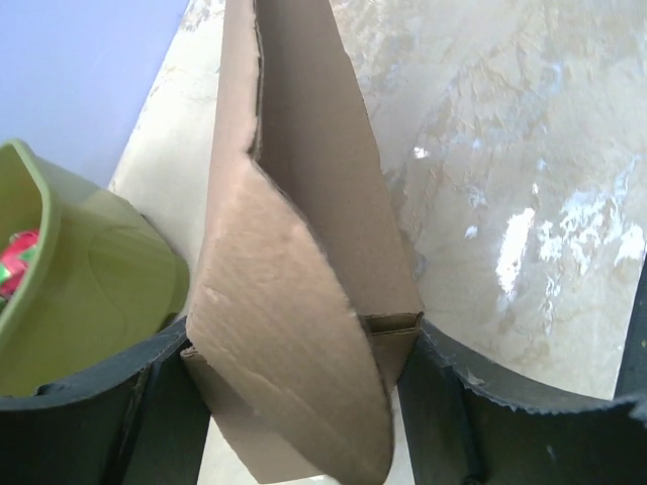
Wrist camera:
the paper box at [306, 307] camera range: 83 mm
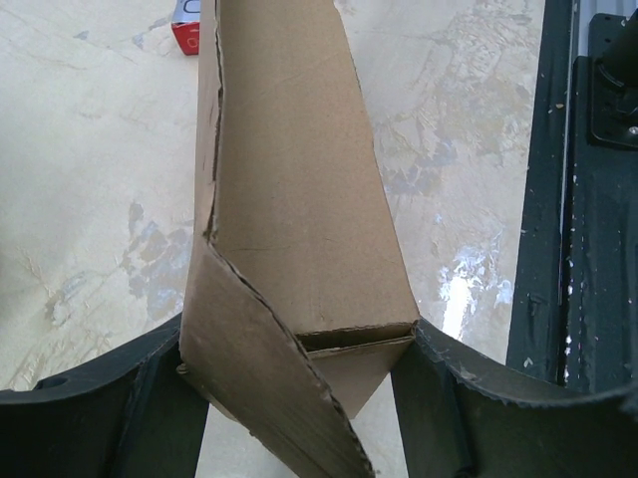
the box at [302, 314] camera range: 103 mm
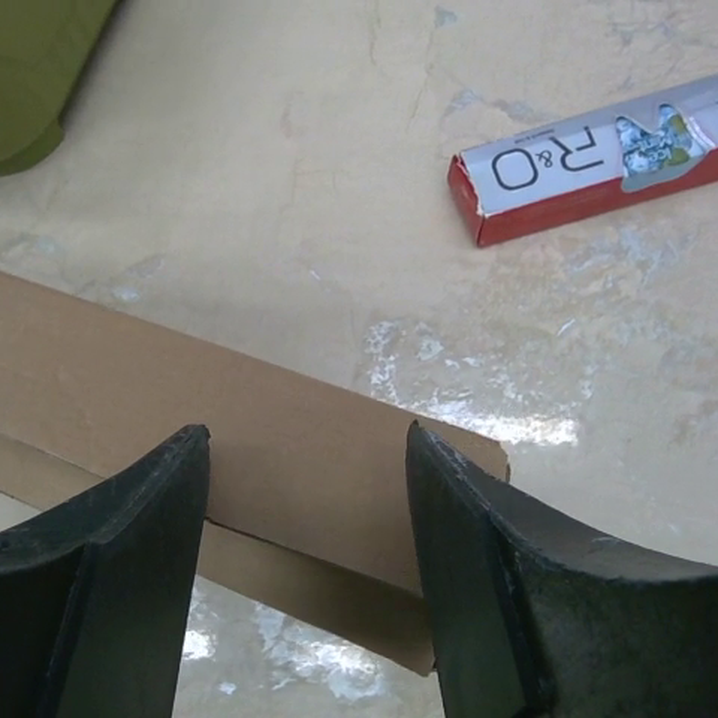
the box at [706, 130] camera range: 333 mm
